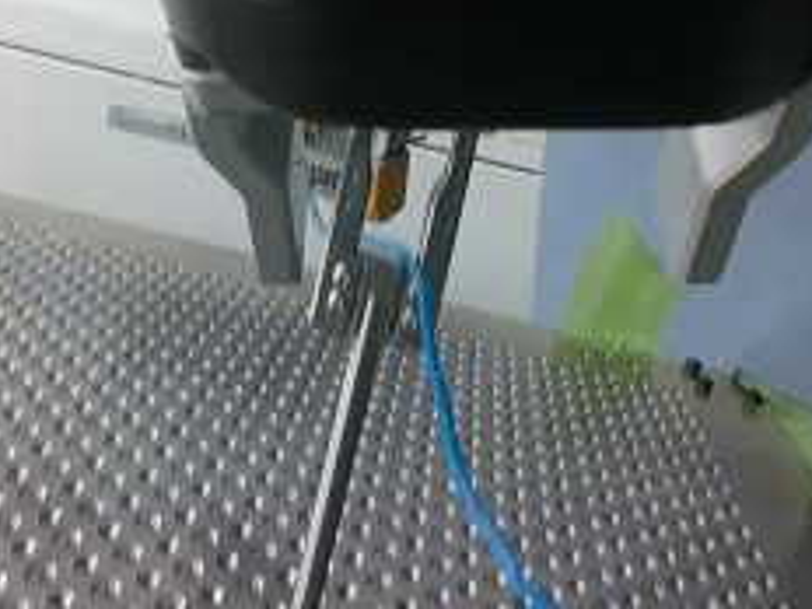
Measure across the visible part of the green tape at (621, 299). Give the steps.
Real size ≈ 6.8 cm
Opposite edges: (578, 274), (676, 300)
Size in pixels = √((676 − 578)² + (300 − 274)²) = 101 px
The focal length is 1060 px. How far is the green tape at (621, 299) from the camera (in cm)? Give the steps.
Depth = focal length × real size ÷ size in pixels = 1060 × 6.8 ÷ 101 = 71.4 cm
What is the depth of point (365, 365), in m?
0.273
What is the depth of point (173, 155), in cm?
115.8
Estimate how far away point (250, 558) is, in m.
0.351
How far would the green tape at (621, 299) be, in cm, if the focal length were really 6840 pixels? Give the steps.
Depth = focal length × real size ÷ size in pixels = 6840 × 6.8 ÷ 101 = 460.5 cm
